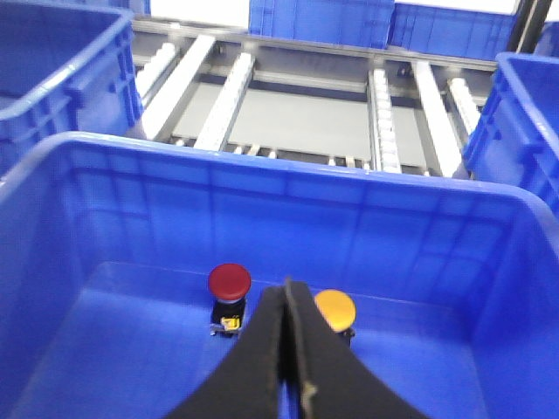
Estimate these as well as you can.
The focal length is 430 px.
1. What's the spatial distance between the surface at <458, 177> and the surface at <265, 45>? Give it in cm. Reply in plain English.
Estimated: 52.3 centimeters.
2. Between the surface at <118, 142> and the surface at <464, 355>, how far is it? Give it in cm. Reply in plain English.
About 37.1 centimeters apart.
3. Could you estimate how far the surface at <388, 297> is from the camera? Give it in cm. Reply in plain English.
Approximately 44.6 centimeters.
